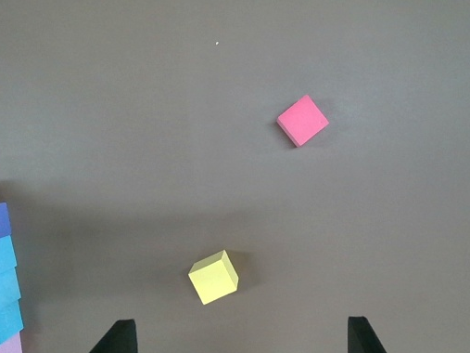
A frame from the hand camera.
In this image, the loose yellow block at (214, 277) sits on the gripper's left.
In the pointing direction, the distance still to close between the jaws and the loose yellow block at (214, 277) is 423 millimetres.
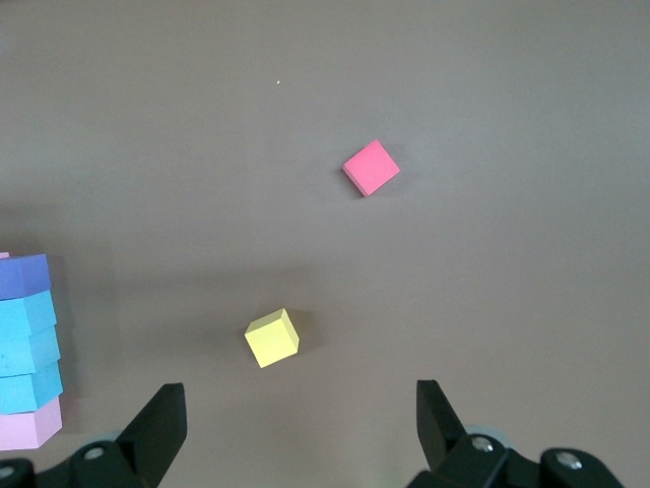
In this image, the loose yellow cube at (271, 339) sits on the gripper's left.
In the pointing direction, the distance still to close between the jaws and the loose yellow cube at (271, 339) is 423 millimetres.
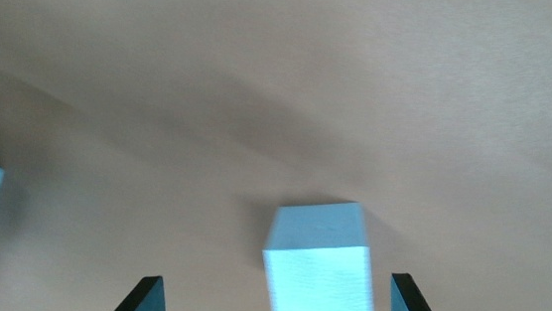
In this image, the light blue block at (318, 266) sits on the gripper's right.
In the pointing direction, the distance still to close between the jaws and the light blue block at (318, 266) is 69 millimetres.
